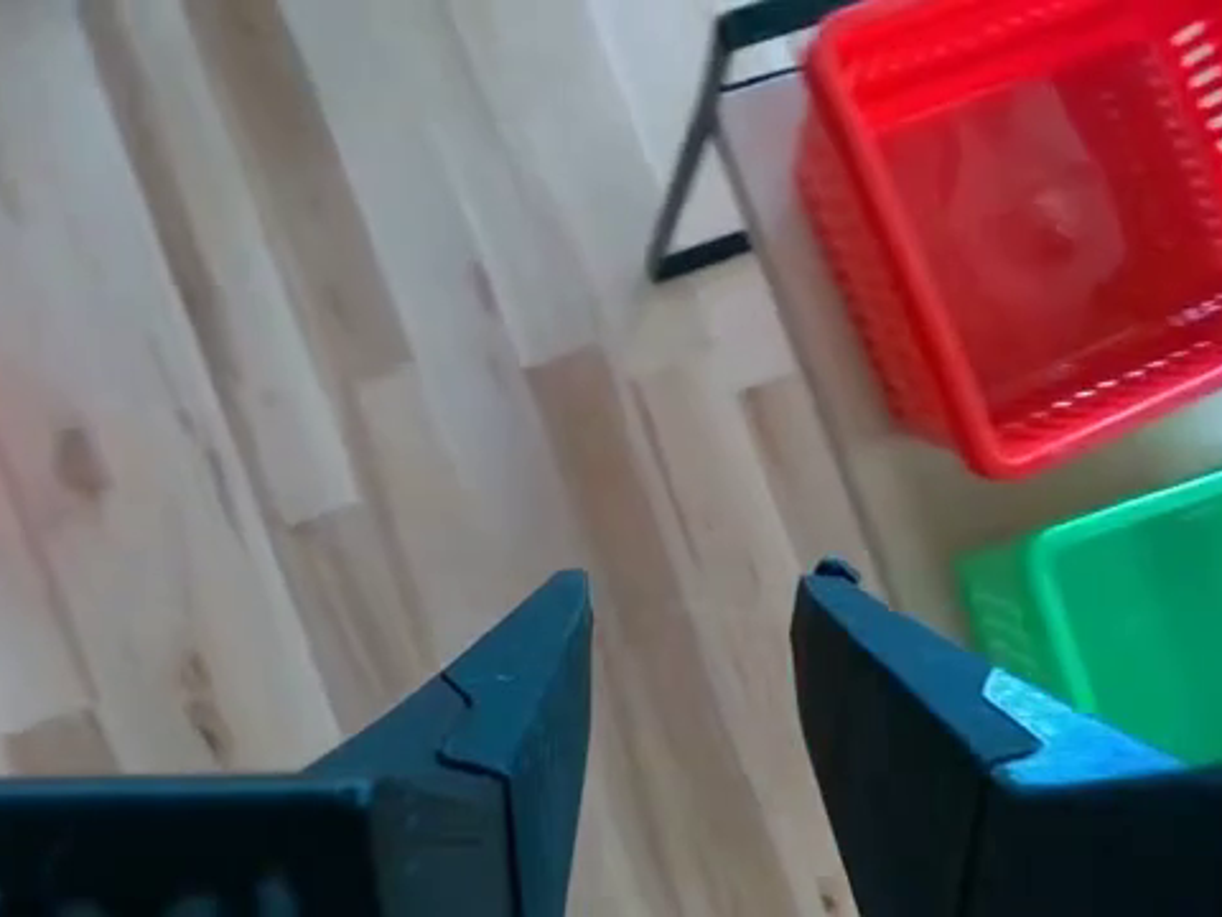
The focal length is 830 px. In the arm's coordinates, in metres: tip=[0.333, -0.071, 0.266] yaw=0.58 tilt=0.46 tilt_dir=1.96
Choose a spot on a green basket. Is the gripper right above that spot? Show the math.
Green basket: pixel (1215, 599)
Spot straight below the gripper: (586, 553)
Offset right in the picture ≈ 0.195 m
Offset up in the picture ≈ -0.011 m
Picture right, in the arm's axes = (cos(yaw), sin(yaw)) = (cos(0.58), sin(0.58)) = (0.836, 0.548)
Picture up, in the arm's axes = (-sin(yaw), cos(yaw)) = (-0.548, 0.836)
Move = offset right × picture right + offset up × picture up = 0.195 × (0.836, 0.548) + (-0.011) × (-0.548, 0.836) = (0.169, 0.098) m
Goal = tip + move = (0.333, -0.071) + (0.169, 0.098) = (0.502, 0.027) m
Distance to move = √(0.169² + 0.098²) = 0.195 m
Lined up (within 0.02 m)? 0.195 ≥ 0.02, so no
